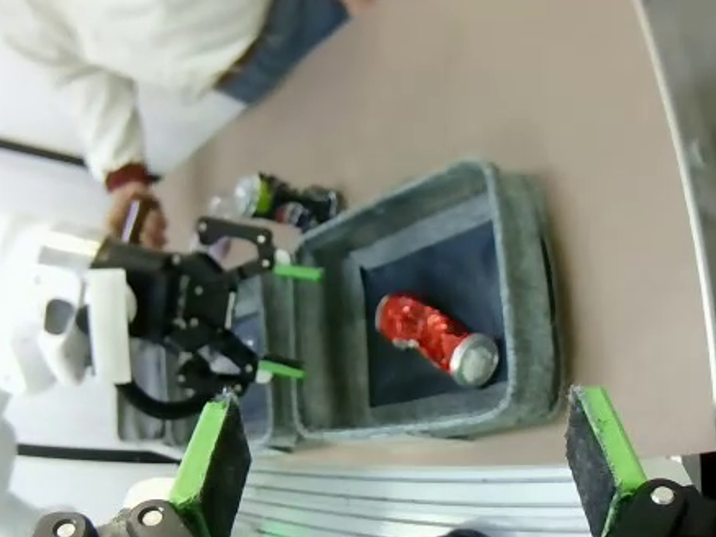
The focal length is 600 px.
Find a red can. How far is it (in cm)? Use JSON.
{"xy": [466, 354], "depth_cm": 50.0}
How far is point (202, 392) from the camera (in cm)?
45.4
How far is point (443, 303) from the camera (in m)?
0.590
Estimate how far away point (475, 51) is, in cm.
62.5
